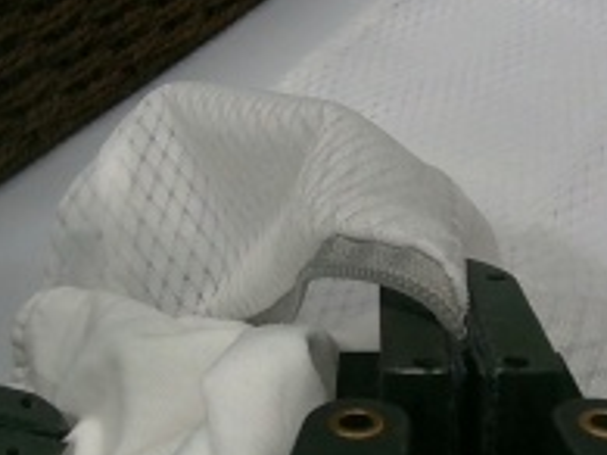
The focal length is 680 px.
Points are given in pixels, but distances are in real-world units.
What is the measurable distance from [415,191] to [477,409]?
0.049 meters

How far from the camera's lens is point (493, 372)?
78 mm

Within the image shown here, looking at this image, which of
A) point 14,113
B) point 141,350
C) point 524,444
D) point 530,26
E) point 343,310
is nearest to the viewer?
point 524,444

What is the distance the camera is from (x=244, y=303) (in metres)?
0.164

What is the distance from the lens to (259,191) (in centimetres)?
16.0

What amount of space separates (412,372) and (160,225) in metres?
0.106

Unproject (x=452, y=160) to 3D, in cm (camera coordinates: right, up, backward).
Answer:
(5.7, 2.5, -25.2)

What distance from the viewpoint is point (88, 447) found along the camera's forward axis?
0.165 meters

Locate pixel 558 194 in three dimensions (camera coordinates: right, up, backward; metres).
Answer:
(0.090, 0.012, -0.231)

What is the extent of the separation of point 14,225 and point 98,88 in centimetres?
7.0

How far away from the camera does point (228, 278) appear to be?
0.168 meters

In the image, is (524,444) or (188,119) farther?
(188,119)

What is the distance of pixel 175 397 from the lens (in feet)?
0.471

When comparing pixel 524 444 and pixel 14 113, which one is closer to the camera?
pixel 524 444

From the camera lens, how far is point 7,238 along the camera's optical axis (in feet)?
0.857

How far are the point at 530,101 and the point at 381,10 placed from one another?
10.0 centimetres

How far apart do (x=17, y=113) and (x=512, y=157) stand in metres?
0.190

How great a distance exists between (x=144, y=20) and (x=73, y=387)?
0.606 ft

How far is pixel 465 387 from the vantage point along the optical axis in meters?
0.087

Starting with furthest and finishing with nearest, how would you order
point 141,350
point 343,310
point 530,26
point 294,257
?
point 530,26 > point 343,310 > point 141,350 > point 294,257

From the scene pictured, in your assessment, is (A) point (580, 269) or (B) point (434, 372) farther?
(A) point (580, 269)

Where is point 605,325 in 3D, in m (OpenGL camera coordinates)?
(0.089, -0.029, -0.189)

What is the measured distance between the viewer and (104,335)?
0.549 feet
